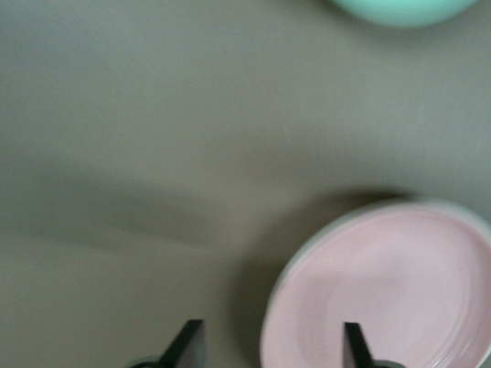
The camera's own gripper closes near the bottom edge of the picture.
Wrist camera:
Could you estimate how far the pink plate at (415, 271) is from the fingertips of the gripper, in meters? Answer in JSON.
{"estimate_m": 0.141}
